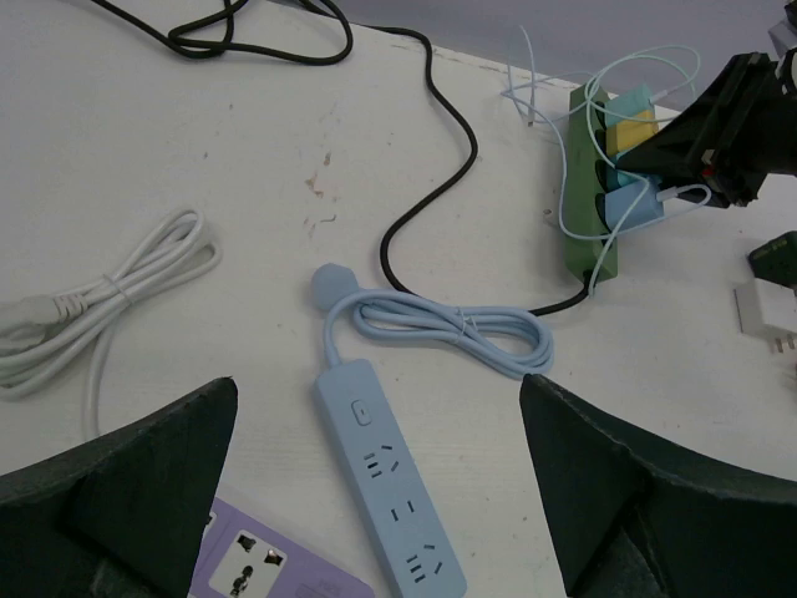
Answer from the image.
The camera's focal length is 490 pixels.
Question: is the purple strip near (268, 579) too far away for the fingertips if they can only reach 140 millimeters? True or false?
Answer: True

Question: Would a 80 millimeters advance of the gripper leave its fingertips short of the spot where they're even with the light blue strip near (387, 498)? True or false?
Answer: False

